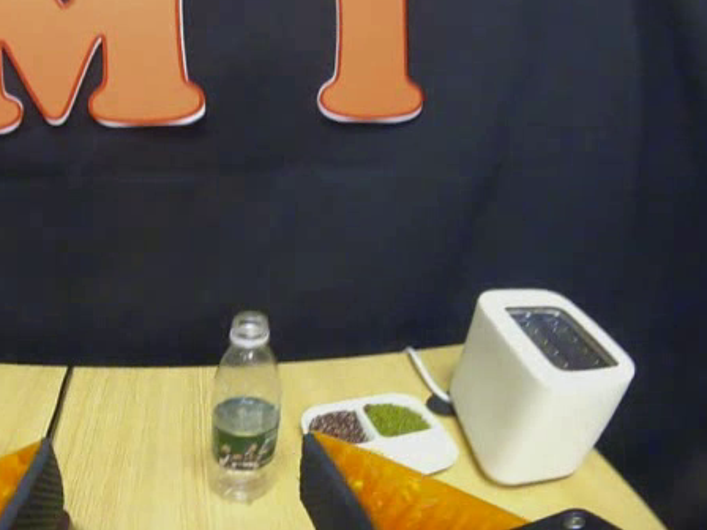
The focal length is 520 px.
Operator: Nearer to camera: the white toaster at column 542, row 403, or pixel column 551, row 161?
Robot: white toaster at column 542, row 403
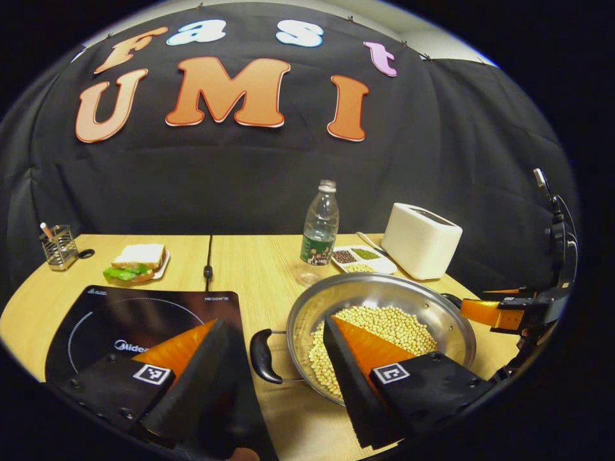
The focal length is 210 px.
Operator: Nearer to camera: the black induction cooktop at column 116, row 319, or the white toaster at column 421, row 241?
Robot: black induction cooktop
